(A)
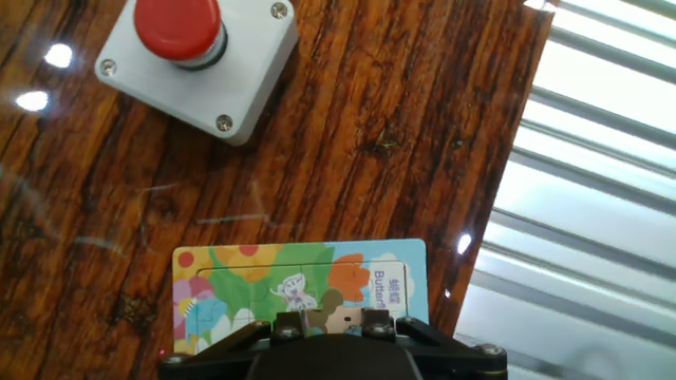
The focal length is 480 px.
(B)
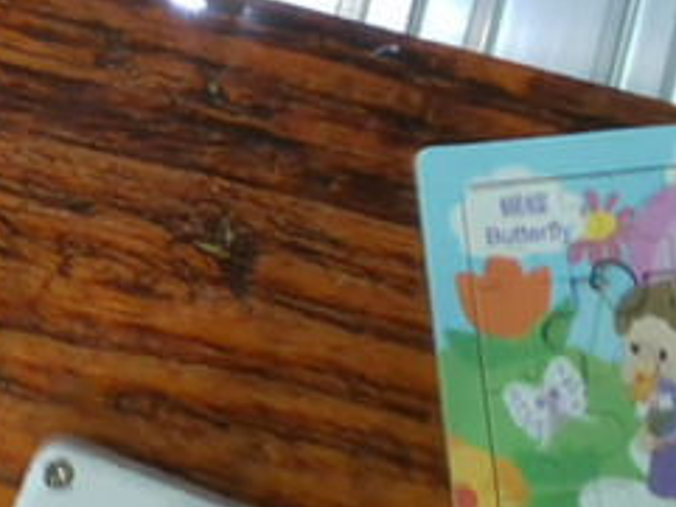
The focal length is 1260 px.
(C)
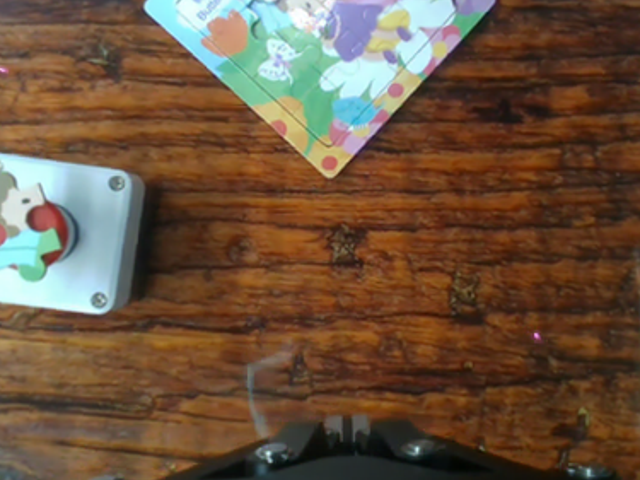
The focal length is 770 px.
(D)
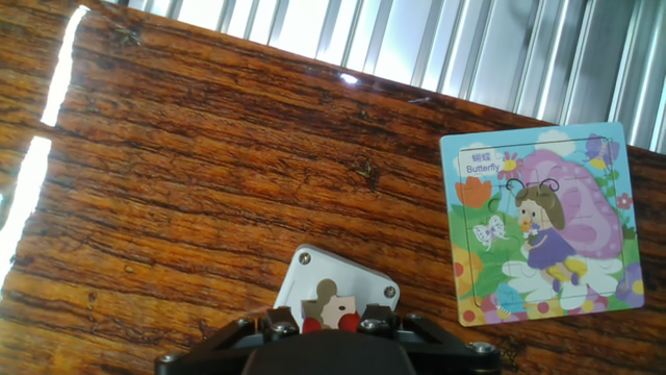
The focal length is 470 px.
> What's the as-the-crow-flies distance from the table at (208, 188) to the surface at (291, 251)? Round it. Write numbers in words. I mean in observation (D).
eight centimetres
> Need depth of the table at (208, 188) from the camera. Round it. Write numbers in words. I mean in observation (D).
thirty-six centimetres
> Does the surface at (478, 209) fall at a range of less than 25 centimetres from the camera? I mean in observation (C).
no
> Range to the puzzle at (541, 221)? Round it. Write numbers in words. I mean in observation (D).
thirty-seven centimetres
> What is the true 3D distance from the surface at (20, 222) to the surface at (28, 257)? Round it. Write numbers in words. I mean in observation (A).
two centimetres
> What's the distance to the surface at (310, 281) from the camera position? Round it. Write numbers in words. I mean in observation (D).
twenty-nine centimetres
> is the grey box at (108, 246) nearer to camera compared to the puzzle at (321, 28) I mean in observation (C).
yes
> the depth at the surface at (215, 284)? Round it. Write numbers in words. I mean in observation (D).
thirty-six centimetres
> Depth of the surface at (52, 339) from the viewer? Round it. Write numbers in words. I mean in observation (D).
thirty-five centimetres
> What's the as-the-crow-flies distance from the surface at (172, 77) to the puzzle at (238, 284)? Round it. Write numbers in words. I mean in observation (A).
twelve centimetres
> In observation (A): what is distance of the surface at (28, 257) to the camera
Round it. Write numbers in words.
twenty-eight centimetres
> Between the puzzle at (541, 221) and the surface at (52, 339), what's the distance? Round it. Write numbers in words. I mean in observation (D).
thirty-eight centimetres
